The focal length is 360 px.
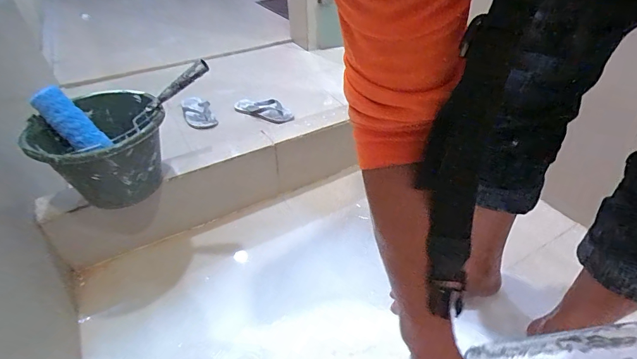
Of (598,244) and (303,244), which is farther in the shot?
(303,244)

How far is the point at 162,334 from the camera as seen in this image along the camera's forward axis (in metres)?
0.70

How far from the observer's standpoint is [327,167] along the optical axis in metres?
1.03

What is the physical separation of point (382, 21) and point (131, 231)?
0.80 metres

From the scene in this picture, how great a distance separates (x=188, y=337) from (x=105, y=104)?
520 mm

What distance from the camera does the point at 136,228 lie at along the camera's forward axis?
85.6 centimetres

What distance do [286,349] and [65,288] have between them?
1.650 feet

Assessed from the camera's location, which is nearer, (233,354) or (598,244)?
(598,244)

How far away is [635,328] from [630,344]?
0.078 ft

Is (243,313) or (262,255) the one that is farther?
(262,255)

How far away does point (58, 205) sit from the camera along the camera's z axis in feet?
2.50

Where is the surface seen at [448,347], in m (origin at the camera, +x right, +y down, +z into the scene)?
(0.124, 0.161, 0.344)

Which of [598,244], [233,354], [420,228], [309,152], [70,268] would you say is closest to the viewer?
[420,228]

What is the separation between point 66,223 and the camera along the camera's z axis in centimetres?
73.6

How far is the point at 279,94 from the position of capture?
1528mm

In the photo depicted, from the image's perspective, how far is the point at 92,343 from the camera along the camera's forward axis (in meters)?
0.67

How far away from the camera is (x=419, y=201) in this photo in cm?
34.4

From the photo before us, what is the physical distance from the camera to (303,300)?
0.76 m

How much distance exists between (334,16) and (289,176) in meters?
1.03

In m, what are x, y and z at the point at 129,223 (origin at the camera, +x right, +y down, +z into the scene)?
(-0.442, 0.104, 0.846)

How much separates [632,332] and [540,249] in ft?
1.54

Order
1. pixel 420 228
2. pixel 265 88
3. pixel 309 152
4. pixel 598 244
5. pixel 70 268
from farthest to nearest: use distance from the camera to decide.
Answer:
pixel 265 88
pixel 309 152
pixel 70 268
pixel 598 244
pixel 420 228

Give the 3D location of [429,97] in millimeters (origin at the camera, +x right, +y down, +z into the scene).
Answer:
(94, -69, 309)
